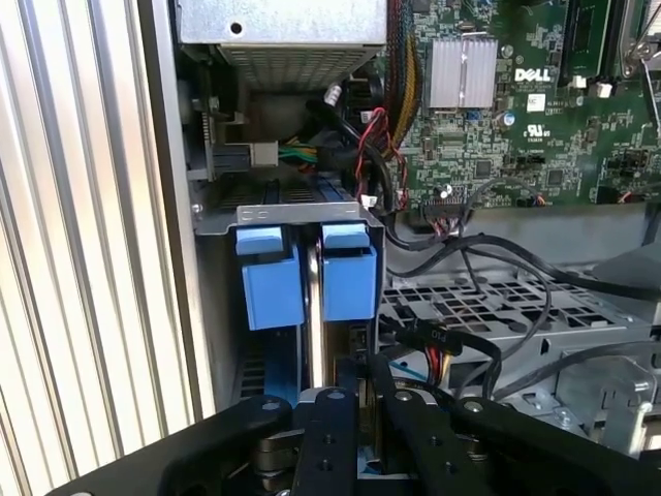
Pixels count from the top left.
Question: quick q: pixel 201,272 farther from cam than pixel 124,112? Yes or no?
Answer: no

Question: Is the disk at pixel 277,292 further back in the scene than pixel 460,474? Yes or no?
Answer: yes

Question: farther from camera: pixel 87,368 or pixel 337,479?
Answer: Of pixel 87,368 and pixel 337,479, the more distant from the viewpoint is pixel 87,368.

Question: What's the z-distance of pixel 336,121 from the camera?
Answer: The distance from the camera to pixel 336,121 comes out to 20.5 centimeters.

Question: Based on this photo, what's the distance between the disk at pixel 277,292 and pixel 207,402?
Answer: The vector from the disk at pixel 277,292 to pixel 207,402 has a length of 5.0 centimeters.

